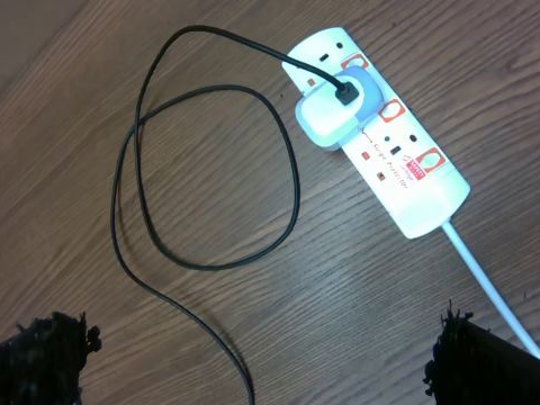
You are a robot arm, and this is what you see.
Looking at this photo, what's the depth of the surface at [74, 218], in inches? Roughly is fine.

18

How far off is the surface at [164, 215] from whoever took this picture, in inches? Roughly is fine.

16

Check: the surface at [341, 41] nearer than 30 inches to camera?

yes

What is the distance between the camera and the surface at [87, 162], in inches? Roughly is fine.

18

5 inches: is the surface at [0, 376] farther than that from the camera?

no

